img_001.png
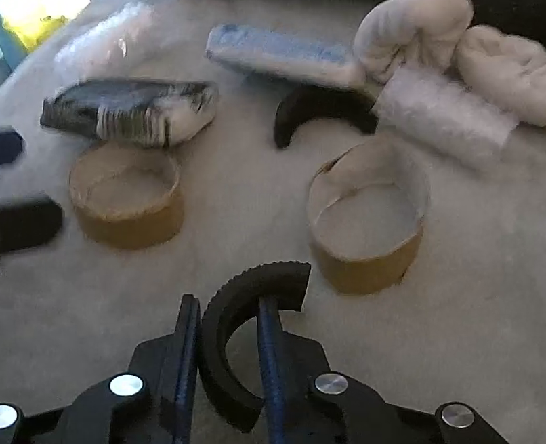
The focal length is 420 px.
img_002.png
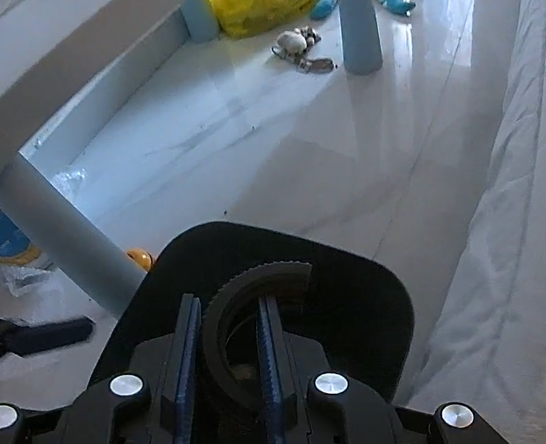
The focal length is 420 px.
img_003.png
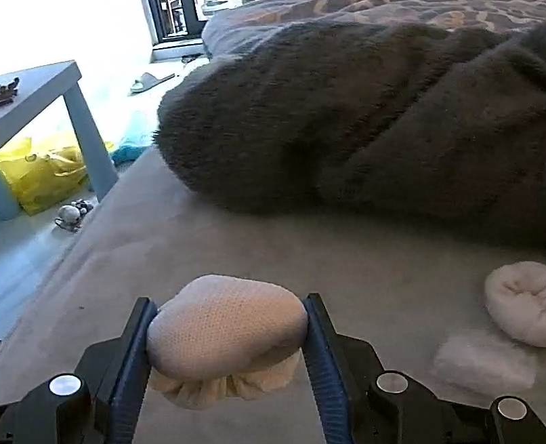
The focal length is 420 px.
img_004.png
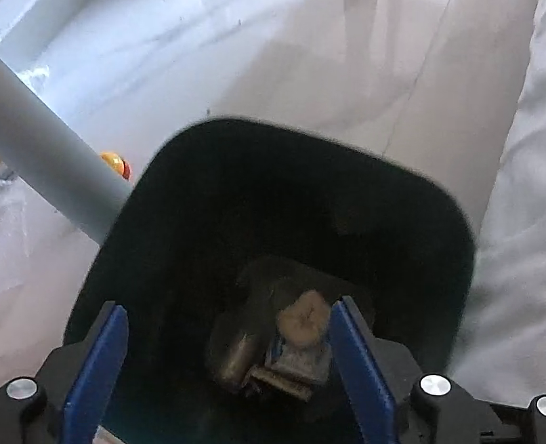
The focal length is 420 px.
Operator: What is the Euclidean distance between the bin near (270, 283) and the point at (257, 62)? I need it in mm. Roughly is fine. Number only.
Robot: 357
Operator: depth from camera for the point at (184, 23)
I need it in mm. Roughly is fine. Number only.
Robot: 690
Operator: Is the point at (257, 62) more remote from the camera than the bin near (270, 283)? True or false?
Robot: True.
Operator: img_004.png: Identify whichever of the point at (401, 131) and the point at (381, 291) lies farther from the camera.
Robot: point at (401, 131)
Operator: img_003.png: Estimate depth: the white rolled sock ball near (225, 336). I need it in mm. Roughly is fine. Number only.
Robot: 101
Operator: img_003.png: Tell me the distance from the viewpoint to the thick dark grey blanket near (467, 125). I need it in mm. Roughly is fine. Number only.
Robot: 246
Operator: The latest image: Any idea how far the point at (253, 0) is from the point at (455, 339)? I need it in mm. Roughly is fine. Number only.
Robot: 681
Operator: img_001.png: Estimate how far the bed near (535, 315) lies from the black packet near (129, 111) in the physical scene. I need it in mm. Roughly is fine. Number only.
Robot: 175
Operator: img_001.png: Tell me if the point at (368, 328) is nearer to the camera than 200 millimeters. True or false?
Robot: True.
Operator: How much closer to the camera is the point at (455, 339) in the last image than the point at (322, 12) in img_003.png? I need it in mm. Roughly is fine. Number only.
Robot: 484
